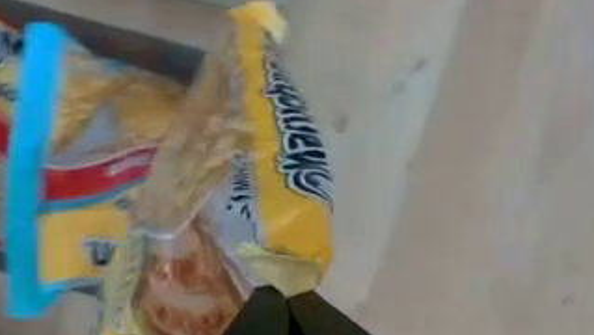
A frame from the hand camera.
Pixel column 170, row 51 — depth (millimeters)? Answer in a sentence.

The estimated depth of pixel column 170, row 51 from the camera is 304 millimeters.

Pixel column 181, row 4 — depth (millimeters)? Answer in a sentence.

The estimated depth of pixel column 181, row 4 from the camera is 372 millimeters.

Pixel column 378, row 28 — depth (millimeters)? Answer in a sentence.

The estimated depth of pixel column 378, row 28 from the camera is 391 millimeters.

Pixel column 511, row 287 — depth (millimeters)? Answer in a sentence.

The estimated depth of pixel column 511, row 287 from the camera is 404 millimeters.

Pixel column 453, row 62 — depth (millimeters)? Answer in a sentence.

The estimated depth of pixel column 453, row 62 from the camera is 399 millimeters.

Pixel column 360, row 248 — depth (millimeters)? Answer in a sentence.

The estimated depth of pixel column 360, row 248 from the camera is 388 millimeters.

